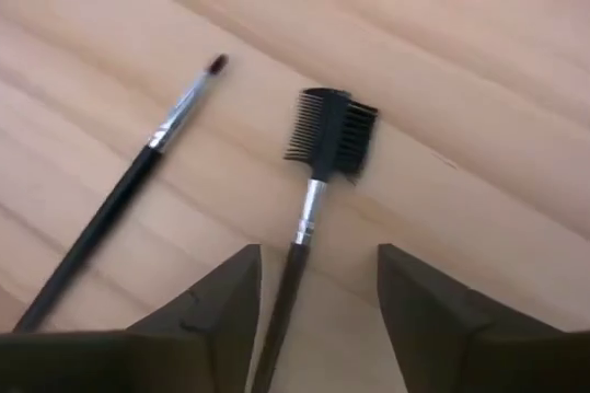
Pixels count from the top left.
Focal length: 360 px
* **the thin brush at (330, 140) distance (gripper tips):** 36 millimetres.
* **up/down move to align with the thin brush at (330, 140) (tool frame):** Up by 35 millimetres.
